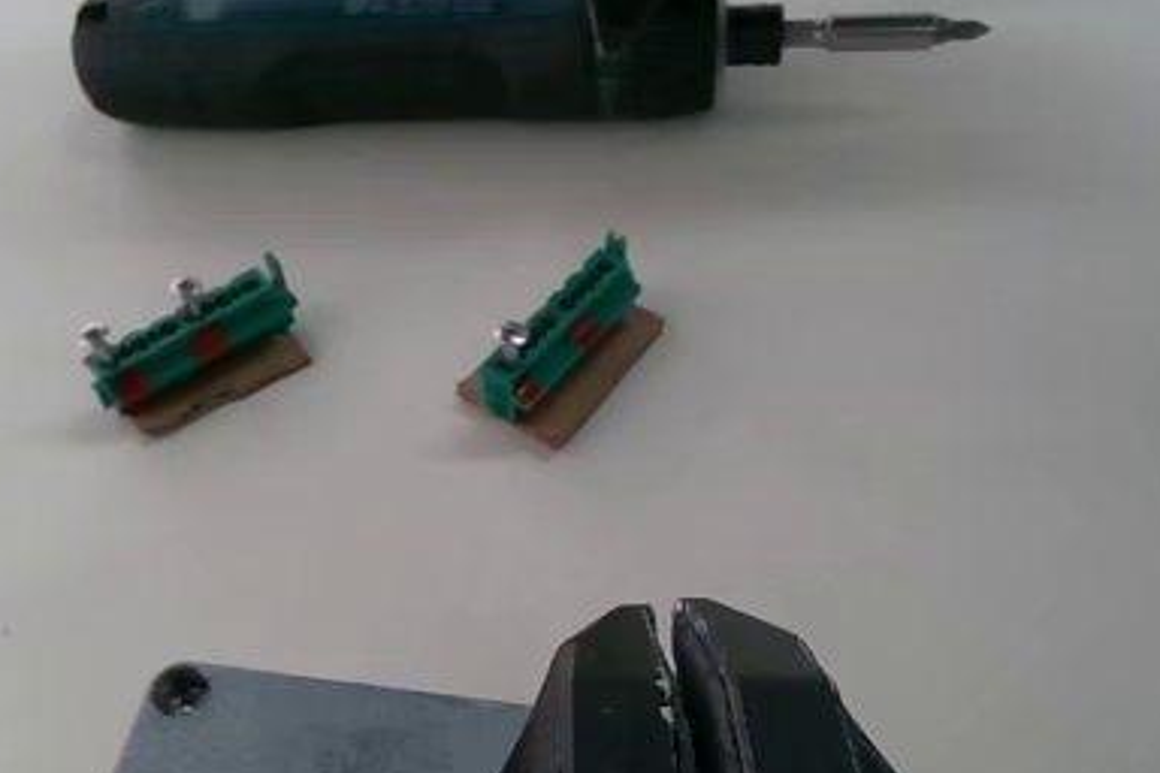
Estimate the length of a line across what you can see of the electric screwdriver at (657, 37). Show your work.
True size ≈ 23.6 cm
Edge pixels: (73, 51), (982, 30)
Size in the image = √((982 − 73)² + (51 − 30)²) = 909 px
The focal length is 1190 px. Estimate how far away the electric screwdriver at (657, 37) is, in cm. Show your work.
Depth = focal length × true size / size in the image = 1190 × 23.6 / 909 = 30.9 cm
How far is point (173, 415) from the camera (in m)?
0.264
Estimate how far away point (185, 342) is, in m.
0.260
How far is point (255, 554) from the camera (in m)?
0.244
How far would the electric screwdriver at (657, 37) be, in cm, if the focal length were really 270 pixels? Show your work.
Depth = focal length × true size / size in the image = 270 × 23.6 / 909 = 7.0 cm
